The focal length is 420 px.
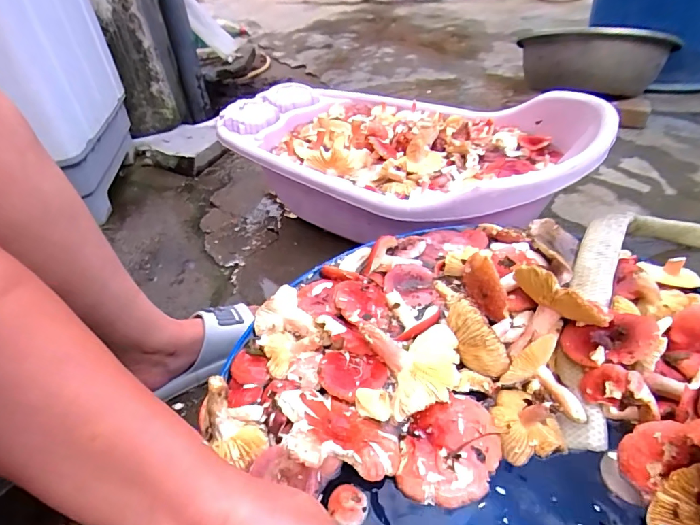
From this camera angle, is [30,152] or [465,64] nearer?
[30,152]

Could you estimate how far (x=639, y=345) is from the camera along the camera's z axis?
14.71 inches

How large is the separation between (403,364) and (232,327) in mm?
350

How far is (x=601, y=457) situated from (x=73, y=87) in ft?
3.700

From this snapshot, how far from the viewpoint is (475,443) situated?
0.347 metres

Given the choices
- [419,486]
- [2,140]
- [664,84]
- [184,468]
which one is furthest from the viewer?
[664,84]

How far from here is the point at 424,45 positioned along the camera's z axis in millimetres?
2043

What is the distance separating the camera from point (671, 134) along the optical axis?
1.200 meters

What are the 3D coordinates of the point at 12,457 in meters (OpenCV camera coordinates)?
(-0.190, 0.110, 0.237)

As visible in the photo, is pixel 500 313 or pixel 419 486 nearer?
pixel 419 486

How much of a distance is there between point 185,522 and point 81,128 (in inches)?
38.31

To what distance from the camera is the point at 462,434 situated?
13.83 inches

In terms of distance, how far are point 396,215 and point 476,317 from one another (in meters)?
0.329

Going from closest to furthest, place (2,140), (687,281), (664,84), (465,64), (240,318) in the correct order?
(2,140)
(687,281)
(240,318)
(664,84)
(465,64)

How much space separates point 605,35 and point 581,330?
1.065m

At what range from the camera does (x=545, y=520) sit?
315 millimetres

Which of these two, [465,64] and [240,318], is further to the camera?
[465,64]

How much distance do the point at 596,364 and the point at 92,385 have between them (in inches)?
15.87

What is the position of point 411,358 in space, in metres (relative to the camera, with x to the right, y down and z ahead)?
(0.060, 0.094, 0.412)

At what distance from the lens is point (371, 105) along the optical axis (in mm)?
1074

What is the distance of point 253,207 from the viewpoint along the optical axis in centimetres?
106.6

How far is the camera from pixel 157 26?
4.242ft

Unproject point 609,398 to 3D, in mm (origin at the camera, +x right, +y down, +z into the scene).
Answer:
(226, 118, 365)
